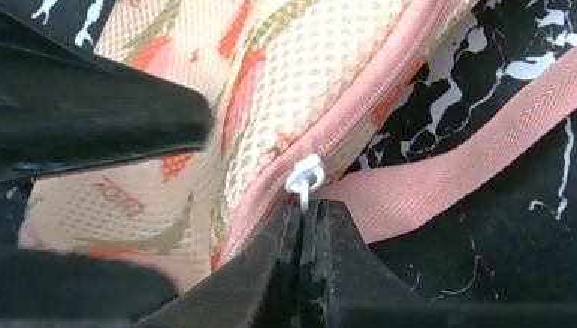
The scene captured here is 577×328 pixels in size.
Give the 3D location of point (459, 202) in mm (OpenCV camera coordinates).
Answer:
(58, 13, 215)

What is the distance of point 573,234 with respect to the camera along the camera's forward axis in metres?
0.194

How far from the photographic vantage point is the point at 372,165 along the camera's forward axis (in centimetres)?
23.2

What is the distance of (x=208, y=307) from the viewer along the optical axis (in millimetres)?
84

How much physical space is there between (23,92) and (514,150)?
0.463 feet

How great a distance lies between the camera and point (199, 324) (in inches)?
3.06

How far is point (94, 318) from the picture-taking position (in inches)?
5.87

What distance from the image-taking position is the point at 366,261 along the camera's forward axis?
10.3cm

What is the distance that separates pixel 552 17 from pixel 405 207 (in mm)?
77

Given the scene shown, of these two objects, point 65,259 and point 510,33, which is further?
point 510,33

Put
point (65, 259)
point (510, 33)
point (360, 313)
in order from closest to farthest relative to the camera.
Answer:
point (360, 313), point (65, 259), point (510, 33)

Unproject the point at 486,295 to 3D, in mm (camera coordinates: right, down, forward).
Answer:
(65, 43, 209)

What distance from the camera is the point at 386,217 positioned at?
0.197 m

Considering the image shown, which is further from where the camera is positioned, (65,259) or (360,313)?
(65,259)

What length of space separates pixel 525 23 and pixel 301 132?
0.343 feet

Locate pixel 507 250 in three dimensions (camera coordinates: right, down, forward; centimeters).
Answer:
(7.1, 2.8, 20.6)

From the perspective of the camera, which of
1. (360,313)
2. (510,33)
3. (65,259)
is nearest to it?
(360,313)

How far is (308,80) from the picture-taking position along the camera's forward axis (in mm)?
144

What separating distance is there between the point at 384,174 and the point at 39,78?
107 millimetres

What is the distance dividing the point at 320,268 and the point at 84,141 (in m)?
0.050

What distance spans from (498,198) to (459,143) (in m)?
0.023

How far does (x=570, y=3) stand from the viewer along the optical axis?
0.196 metres
